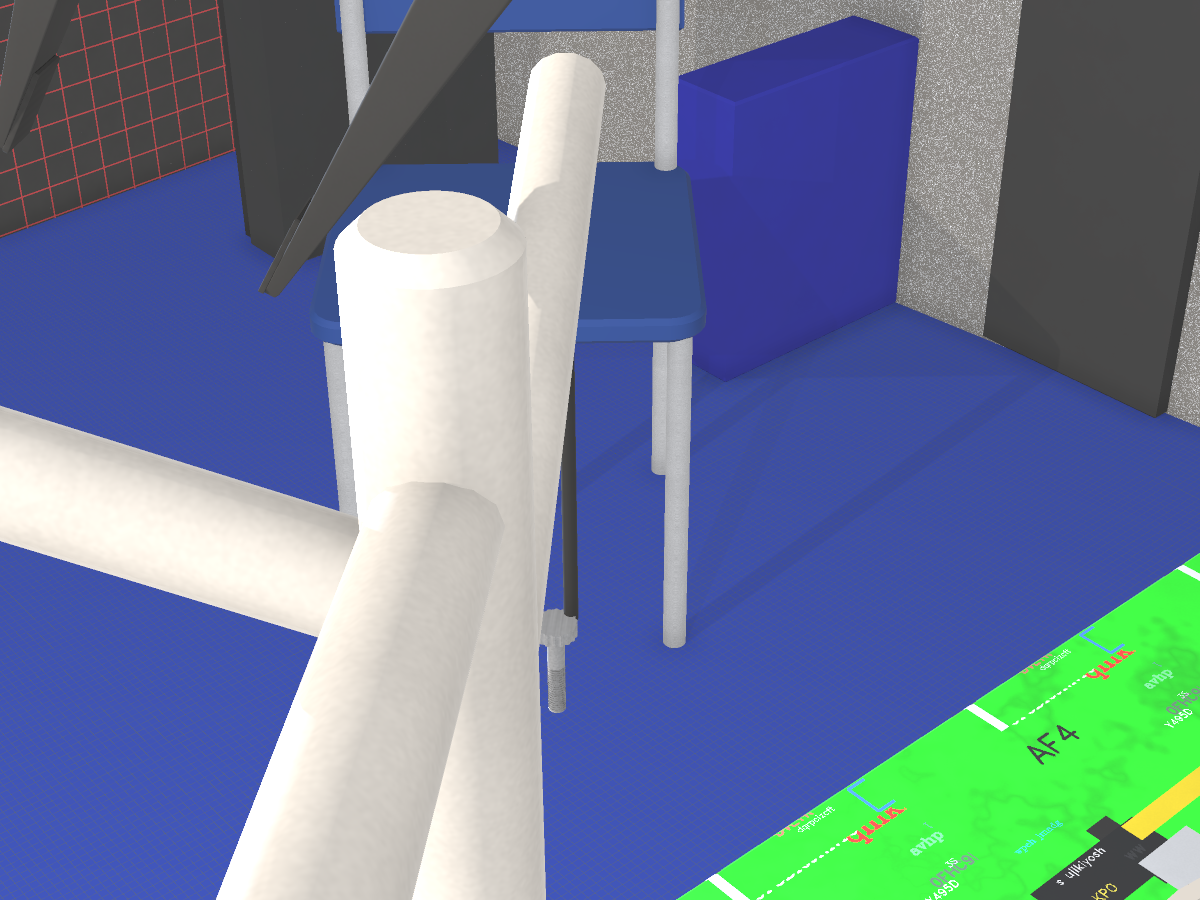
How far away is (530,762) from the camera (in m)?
0.181

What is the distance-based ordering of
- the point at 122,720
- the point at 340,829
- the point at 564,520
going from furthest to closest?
the point at 122,720 → the point at 564,520 → the point at 340,829

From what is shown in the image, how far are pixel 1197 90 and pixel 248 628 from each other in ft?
4.623

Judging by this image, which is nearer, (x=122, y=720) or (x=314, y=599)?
(x=314, y=599)

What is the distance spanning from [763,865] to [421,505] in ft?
2.046

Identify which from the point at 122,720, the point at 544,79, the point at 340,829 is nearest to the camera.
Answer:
the point at 340,829

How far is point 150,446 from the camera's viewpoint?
2.740 metres

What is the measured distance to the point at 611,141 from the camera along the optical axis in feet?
11.179

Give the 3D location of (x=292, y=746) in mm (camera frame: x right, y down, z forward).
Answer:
(-20, 20, 127)

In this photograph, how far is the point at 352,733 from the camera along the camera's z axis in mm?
127

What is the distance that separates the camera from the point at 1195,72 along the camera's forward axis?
2517mm

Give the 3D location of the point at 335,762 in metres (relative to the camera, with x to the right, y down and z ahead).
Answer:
(-0.017, 0.020, 0.124)

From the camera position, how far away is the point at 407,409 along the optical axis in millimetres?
155

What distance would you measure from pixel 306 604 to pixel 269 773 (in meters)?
0.043

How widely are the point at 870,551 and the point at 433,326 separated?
2.399 metres

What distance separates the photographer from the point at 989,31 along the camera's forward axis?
274.9 centimetres

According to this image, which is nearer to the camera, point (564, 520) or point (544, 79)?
point (544, 79)

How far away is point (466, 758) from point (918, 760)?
65.3 cm

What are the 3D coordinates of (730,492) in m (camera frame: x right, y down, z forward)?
(0.178, 0.058, 2.633)

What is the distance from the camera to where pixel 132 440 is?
2.753 meters

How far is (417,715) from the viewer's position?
132 millimetres

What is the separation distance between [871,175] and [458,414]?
2805mm

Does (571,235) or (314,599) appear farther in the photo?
(571,235)
